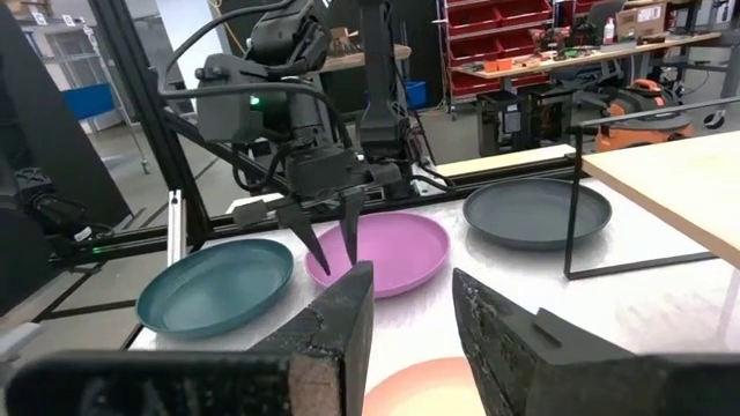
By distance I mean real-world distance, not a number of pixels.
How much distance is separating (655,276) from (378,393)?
32.4 centimetres

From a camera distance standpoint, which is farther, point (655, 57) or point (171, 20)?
point (171, 20)

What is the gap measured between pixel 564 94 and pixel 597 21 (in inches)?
34.53

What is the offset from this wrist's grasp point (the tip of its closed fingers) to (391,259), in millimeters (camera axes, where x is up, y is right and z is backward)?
(-49, 17, -401)

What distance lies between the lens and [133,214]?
321.0cm

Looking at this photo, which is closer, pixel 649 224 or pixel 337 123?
pixel 337 123

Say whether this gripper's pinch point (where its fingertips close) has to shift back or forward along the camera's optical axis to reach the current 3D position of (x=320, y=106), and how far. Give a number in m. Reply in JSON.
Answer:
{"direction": "forward", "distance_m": 0.258}

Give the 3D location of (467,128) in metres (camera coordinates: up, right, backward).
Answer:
(0.827, 0.982, -3.805)

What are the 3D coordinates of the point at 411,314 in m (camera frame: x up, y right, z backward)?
(-0.115, 0.044, -0.410)

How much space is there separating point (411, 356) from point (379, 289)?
88 mm

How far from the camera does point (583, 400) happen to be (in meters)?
0.049

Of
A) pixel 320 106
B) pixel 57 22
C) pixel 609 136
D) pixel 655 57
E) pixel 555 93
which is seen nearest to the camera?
pixel 320 106

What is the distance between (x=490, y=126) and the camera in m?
2.789

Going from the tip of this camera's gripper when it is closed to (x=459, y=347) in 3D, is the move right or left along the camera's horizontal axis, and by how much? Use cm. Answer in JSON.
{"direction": "right", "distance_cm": 7.5}

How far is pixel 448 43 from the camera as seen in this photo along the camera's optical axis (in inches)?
151.76

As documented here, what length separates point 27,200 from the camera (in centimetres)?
57.5

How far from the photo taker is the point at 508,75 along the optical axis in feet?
8.671

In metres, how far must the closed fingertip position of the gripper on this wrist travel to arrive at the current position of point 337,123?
0.286

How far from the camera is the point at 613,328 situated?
350 millimetres

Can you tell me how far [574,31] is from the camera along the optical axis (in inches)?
115.46

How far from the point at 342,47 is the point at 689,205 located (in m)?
3.115

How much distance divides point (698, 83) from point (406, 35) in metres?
2.727

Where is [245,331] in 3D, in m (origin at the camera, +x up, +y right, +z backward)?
(-0.138, -0.143, -0.427)

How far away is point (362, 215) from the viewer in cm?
59.5

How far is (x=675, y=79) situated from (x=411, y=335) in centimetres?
427.8

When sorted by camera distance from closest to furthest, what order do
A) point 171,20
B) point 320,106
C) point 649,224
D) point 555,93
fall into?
point 320,106 → point 649,224 → point 555,93 → point 171,20
